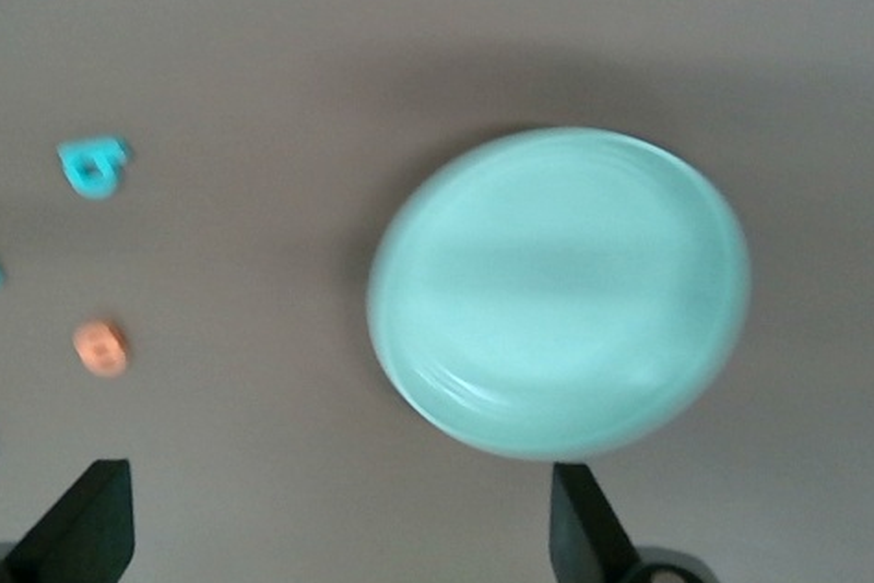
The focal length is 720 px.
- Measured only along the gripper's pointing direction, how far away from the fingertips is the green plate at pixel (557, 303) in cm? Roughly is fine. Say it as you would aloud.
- Twenty-four centimetres.
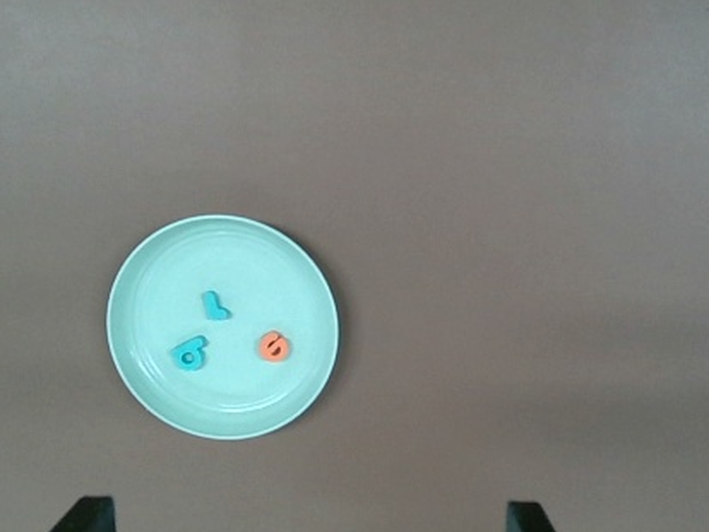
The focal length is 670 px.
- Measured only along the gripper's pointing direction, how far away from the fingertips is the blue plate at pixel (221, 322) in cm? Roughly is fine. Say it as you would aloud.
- Forty-two centimetres.
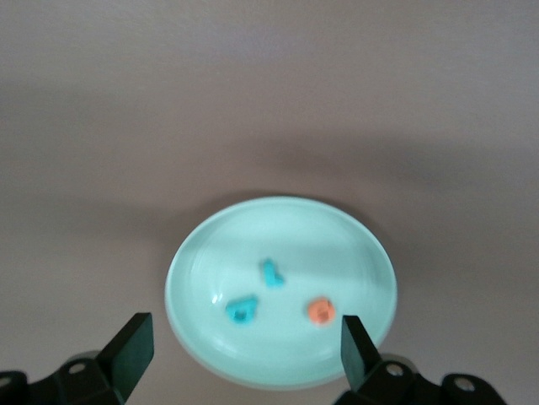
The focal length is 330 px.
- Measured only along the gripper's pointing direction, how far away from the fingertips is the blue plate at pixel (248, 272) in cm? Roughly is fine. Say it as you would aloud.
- Thirteen centimetres.
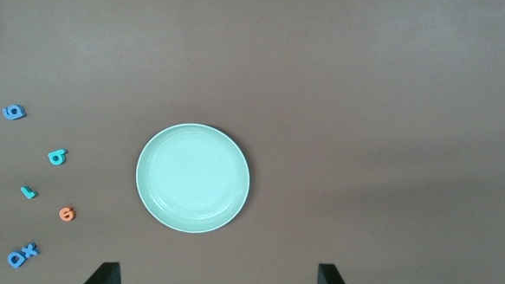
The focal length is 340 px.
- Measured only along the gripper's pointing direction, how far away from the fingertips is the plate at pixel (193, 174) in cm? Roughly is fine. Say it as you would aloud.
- Forty-four centimetres.
